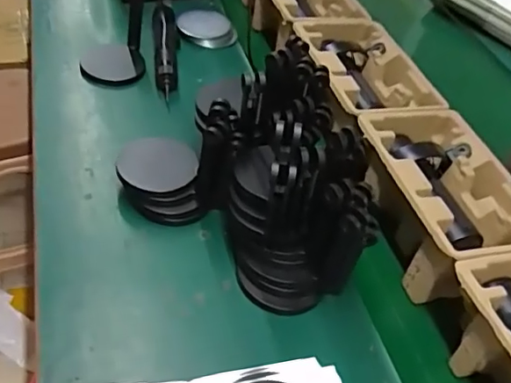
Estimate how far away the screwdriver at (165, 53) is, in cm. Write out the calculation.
Edges: (162, 2), (167, 104)
Actual size across the view: about 16.9 cm
Size in the image = sqrt((167 - 162)^2 + (104 - 2)^2) = 102 px
Focal length: about 540 px
Distance = focal length * actual size / size in the image = 540 * 16.9 / 102 = 89.5 cm
